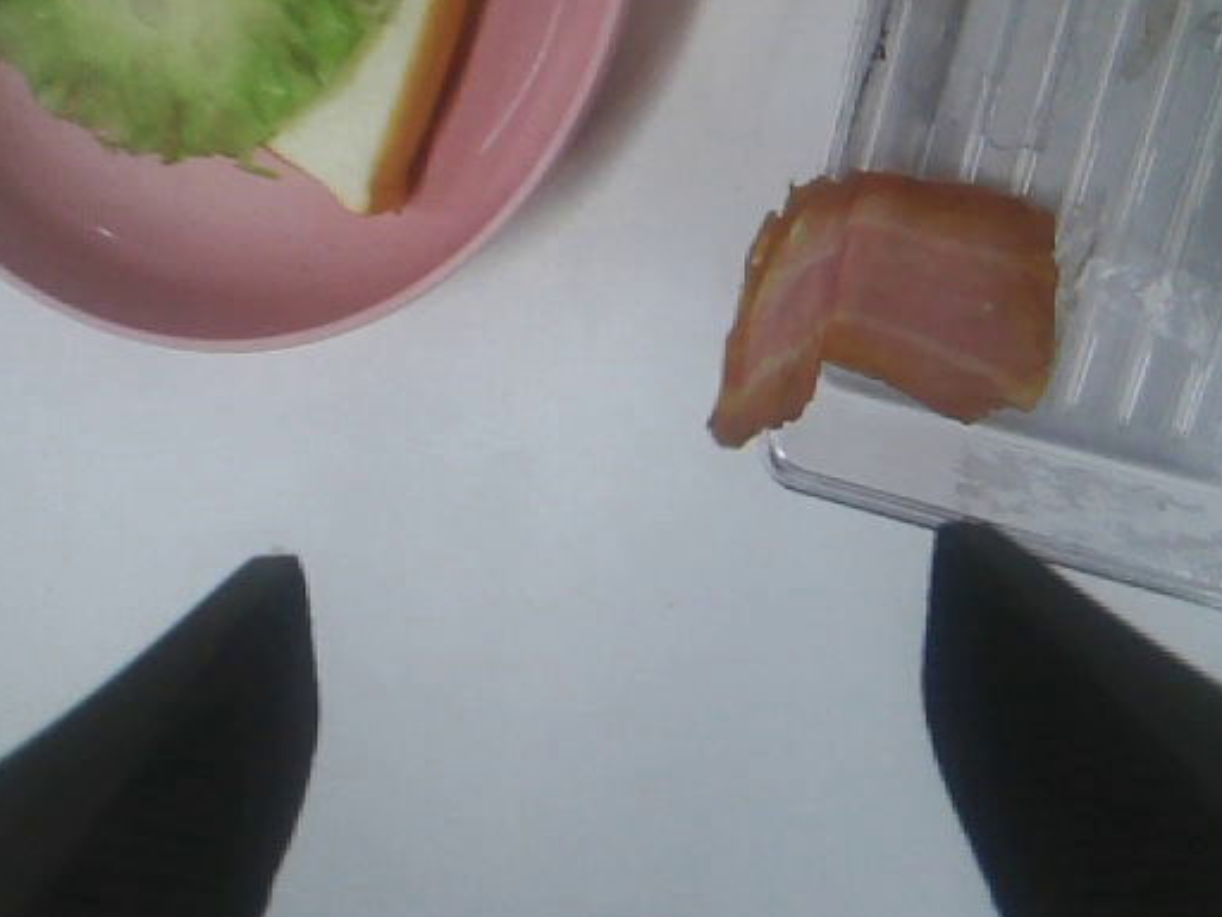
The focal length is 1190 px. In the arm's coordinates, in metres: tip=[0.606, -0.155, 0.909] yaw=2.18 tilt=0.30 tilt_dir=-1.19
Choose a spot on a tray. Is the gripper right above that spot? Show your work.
Tray: at (1146, 70)
Spot straight below the gripper: (718, 386)
Error right in the image ≈ 0.069 m
Error up in the image ≈ 0.043 m
Image right, in the arm's axes = (cos(yaw), sin(yaw)) = (cos(2.18), sin(2.18)) = (-0.572, 0.820)
Image up, in the arm's axes = (-sin(yaw), cos(yaw)) = (-0.820, -0.572)
Move = error right * image right + error up * image up = 0.069 * (-0.572, 0.820) + 0.043 * (-0.820, -0.572) = (-0.075, 0.032) m
New position = tip + move = (0.606, -0.155) + (-0.075, 0.032) = (0.531, -0.123) m
Distance to move = sqrt((-0.075)^2 + 0.032^2) = 0.082 m
Lined up (within 0.02 m)? 0.082 >= 0.02, so no
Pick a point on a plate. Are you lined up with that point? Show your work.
Plate: at (201, 251)
Spot straight below the gripper: (718, 386)
Error right in the image ≈ -0.142 m
Error up in the image ≈ -0.008 m (measured parallel to the ground, though from here the point appears above the landing spot)
Image right, in the arm's axes = (cos(yaw), sin(yaw)) = (cos(2.18), sin(2.18)) = (-0.572, 0.820)
Image up, in the arm's axes = (-sin(yaw), cos(yaw)) = (-0.820, -0.572)
Move = error right * image right + error up * image up = -0.142 * (-0.572, 0.820) + (-0.008) * (-0.820, -0.572) = (0.088, -0.112) m
New position = tip + move = (0.606, -0.155) + (0.088, -0.112) = (0.694, -0.267) m
Distance to move = sqrt(0.088^2 + (-0.112)^2) = 0.142 m
Lined up (within 0.02 m)? 0.142 >= 0.02, so no
